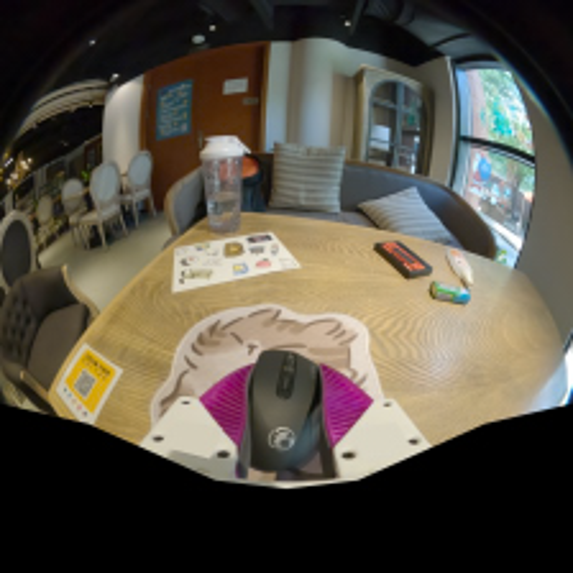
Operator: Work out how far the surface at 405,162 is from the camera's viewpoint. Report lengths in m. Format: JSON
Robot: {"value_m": 2.019}
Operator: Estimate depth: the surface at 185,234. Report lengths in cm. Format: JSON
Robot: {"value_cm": 50.3}
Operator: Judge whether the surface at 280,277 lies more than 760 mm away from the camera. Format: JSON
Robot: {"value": false}
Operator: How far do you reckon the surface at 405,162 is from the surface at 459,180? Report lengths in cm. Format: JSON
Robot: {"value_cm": 72.0}
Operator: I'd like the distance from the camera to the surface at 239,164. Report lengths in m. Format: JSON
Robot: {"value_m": 0.423}
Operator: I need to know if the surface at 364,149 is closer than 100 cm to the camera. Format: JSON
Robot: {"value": false}
